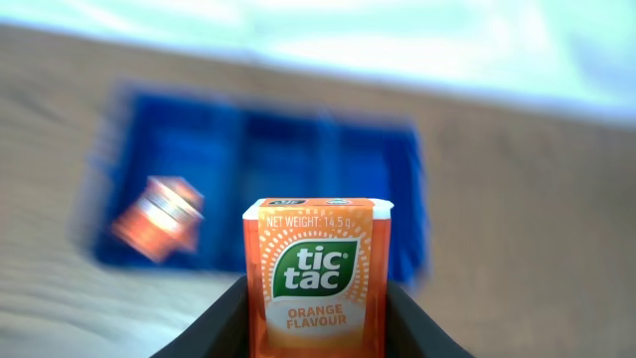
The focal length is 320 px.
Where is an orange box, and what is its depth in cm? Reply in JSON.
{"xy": [316, 239], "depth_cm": 7.9}
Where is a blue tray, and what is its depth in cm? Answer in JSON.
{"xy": [252, 150], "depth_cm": 37.1}
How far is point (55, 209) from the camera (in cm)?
31.5
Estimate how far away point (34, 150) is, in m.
0.33
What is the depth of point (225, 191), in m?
0.35
